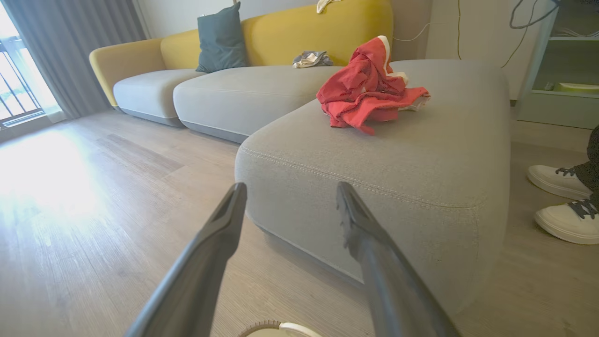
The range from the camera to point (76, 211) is 969 mm.
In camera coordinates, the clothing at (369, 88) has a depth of 459 mm.
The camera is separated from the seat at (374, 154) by 410 mm.
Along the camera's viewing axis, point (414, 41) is 1361 mm out.
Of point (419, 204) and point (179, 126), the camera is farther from point (179, 126).
